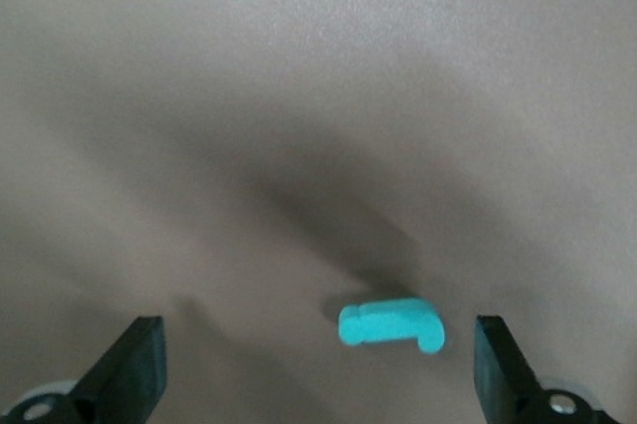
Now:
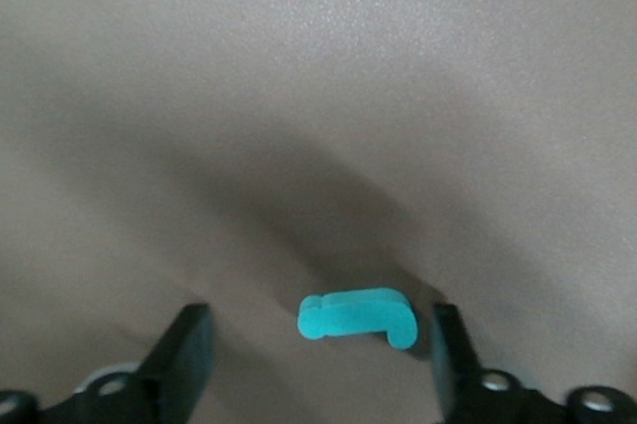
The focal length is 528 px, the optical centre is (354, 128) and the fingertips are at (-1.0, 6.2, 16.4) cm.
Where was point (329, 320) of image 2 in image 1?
[366, 329]
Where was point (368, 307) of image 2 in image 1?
[401, 316]
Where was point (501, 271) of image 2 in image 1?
[513, 261]
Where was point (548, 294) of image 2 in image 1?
[558, 285]
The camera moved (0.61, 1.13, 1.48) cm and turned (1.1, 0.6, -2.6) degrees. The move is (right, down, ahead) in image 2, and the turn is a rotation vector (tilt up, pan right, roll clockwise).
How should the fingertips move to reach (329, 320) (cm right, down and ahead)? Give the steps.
Match in image 1: (366, 329)
Lens distortion: small
Without the rotation = (366, 329) rotated by (-1.1, -0.6, 2.6) degrees = (351, 341)
Disparity in x = 351 - 329 = 22 px
Pixels from centre = 351 - 354 = -3 px
Depth = (focal length × move right - pixels from centre × move ahead) / disparity = (528 × 0.61 - (-3) × 1.48) / 22 = (322.08 - (-4.44)) / 22 = 326.52 / 22 = 14.8 cm
Right of the camera = (x - centre x) × depth / focal length = (329 - 354) × 14.8 / 528 = -0.7 cm
Down from the camera = (y - centre y) × depth / focal length = (320 - 128) × 14.8 / 528 = 5.4 cm
Offset = (right, down, depth) - fingertips = (-0.7, 5.4, 14.8) - (-1.0, 6.2, 16.4) = (0.3, -0.8, -1.6) cm
Is that point where the fingertips would close? yes
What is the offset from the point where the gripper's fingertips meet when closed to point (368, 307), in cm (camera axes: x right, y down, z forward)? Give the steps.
Match in image 1: (401, 316)
Lens distortion: small
Without the rotation = (401, 316) rotated by (-1.1, -0.6, 2.6) degrees = (387, 329)
Disparity in y = 329 - 307 = 22 px
Pixels from centre = 329 - 128 = 201 px
Depth = (focal length × move down - pixels from centre × move ahead) / disparity = (528 × 1.13 - 201 × 1.48) / 22 = (596.64 - 297.48) / 22 = 299.16 / 22 = 13.6 cm
Right of the camera = (x - centre x) × depth / focal length = (368 - 354) × 13.6 / 528 = 0.4 cm
Down from the camera = (y - centre y) × depth / focal length = (307 - 128) × 13.6 / 528 = 4.6 cm
Offset = (right, down, depth) - fingertips = (0.4, 4.6, 13.6) - (-1.0, 6.2, 16.4) = (1.4, -1.6, -2.8) cm
Is that point where the fingertips would close? maybe
